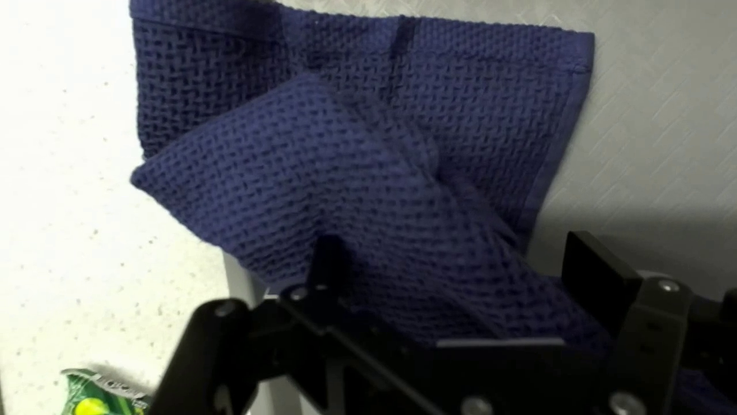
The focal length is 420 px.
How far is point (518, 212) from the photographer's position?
0.177m

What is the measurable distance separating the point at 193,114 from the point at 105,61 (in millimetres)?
77

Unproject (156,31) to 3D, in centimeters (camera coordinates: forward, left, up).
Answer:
(15.2, 7.8, 6.2)

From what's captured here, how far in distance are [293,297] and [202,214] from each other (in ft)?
0.204

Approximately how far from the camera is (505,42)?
0.167 meters

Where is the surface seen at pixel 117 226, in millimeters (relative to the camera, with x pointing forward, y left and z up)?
(215, 130, -12)

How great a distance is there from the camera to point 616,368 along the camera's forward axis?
0.077m

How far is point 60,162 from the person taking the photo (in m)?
0.214

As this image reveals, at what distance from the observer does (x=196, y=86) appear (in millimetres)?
160

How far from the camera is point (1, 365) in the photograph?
0.242m

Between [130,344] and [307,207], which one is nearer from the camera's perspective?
[307,207]

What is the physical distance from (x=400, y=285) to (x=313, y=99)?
69mm

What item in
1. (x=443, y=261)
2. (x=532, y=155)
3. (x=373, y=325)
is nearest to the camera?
(x=373, y=325)

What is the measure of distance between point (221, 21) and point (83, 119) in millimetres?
104

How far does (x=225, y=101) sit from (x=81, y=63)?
9.5 centimetres

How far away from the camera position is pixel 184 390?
0.262ft

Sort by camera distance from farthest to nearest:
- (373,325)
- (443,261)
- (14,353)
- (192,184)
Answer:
(14,353) → (192,184) → (443,261) → (373,325)

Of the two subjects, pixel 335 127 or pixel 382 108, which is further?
pixel 382 108

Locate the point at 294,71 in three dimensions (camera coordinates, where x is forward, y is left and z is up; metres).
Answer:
(0.178, 0.033, 0.055)

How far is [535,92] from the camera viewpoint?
16.6 centimetres

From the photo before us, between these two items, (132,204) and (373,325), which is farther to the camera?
(132,204)

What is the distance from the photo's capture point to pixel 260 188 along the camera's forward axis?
0.143 meters

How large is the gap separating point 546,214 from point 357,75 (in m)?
0.099
